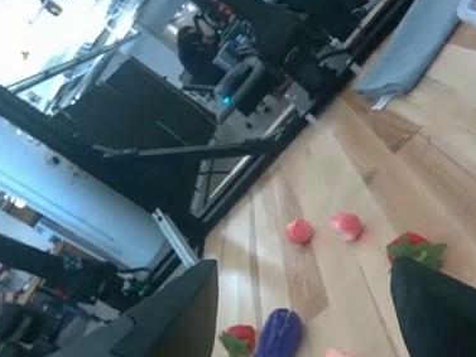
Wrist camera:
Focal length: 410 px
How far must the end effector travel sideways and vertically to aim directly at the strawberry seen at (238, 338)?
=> left 4.1 cm; down 22.7 cm
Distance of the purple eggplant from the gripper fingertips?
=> about 27.8 cm
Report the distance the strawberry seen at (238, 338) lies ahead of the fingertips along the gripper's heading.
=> about 25.5 cm
